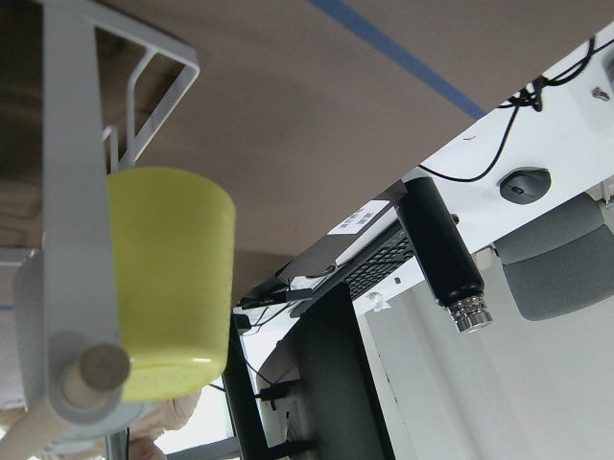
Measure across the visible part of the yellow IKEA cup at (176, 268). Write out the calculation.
True span ≈ 9.8 cm
Edges: (169, 169), (185, 394)
Span in pixels = √((185 − 169)² + (394 − 169)²) = 226 px
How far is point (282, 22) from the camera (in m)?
0.237
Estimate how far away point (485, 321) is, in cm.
58.1
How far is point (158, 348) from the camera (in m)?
0.156
